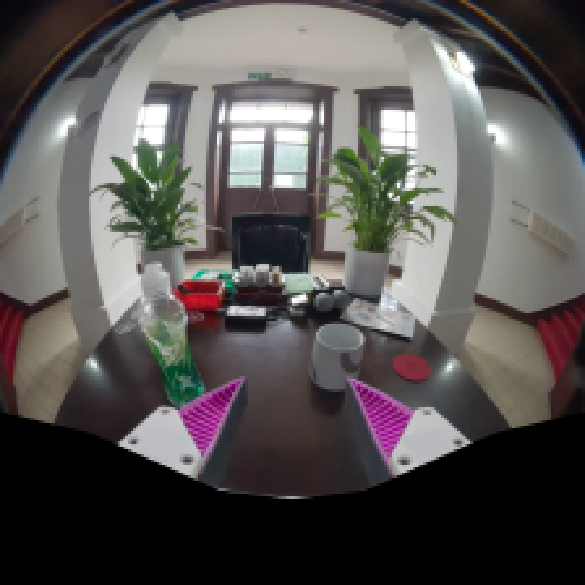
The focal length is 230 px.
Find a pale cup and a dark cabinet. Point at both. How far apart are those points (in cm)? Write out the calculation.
Pale cup: at (338, 353), depth ≈ 34.7 cm
Dark cabinet: at (267, 241), depth ≈ 114.2 cm
Offset across the image ≈ 40.7 cm
Depth offset = 114.2 - 34.7 = 79.5 cm
Straight-line distance = √(offset across the image² + depth offset²) = √(40.7² + 79.5²) = 89.3 cm
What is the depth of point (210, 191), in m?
3.140
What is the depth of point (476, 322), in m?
1.930
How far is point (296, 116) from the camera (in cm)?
298.4
